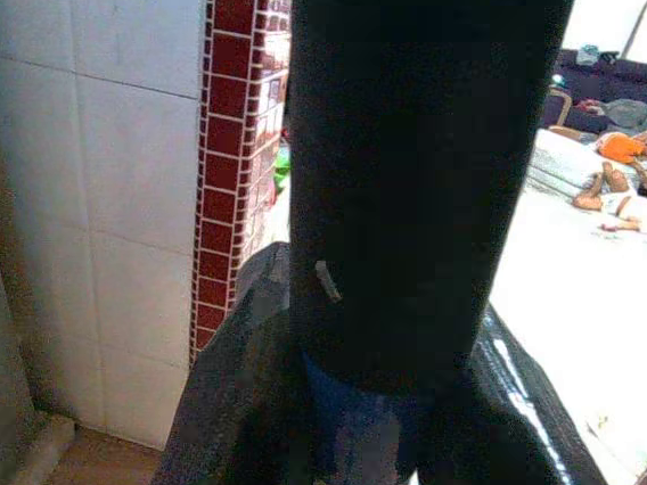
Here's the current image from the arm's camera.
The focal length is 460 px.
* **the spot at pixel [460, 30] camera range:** 0.051 meters
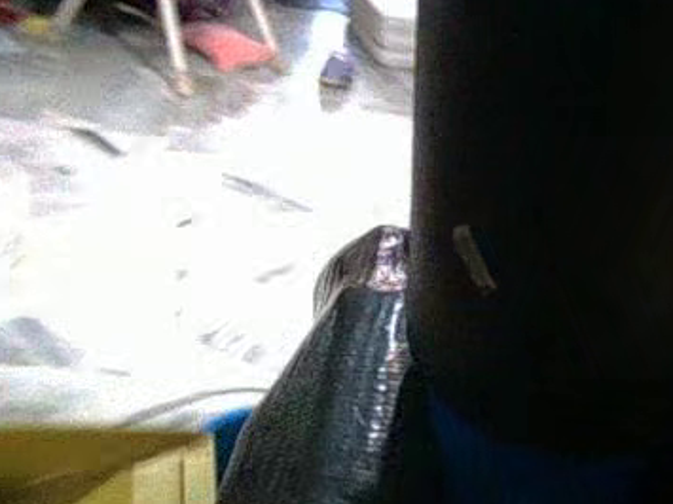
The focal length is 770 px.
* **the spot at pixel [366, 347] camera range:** 0.065 meters
